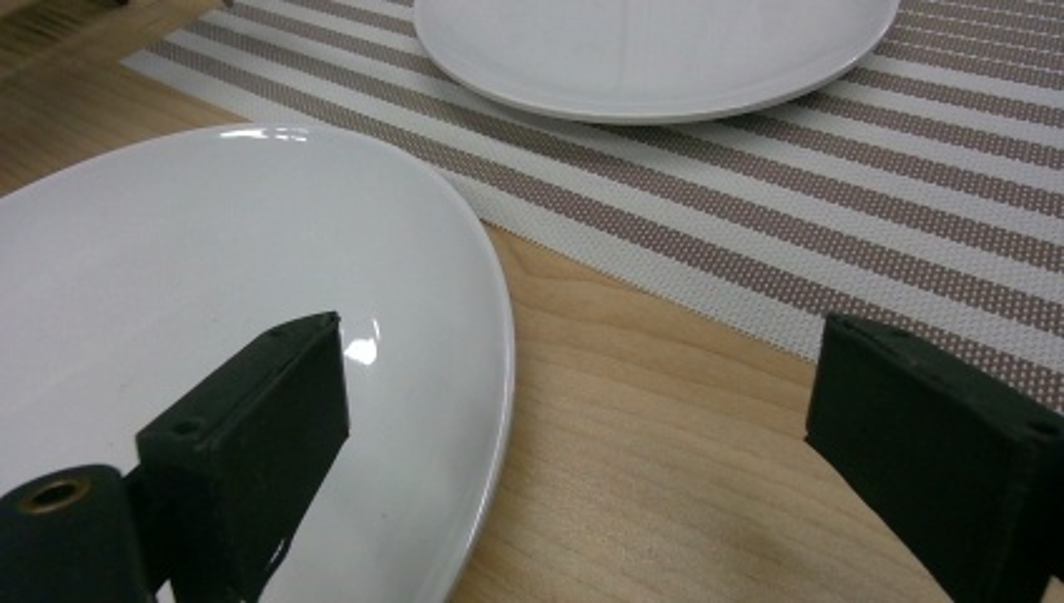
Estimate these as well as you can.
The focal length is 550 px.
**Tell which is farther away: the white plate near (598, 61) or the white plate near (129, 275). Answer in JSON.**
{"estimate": "white plate near (598, 61)"}

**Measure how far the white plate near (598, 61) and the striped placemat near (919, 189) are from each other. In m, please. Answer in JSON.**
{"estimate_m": 0.127}

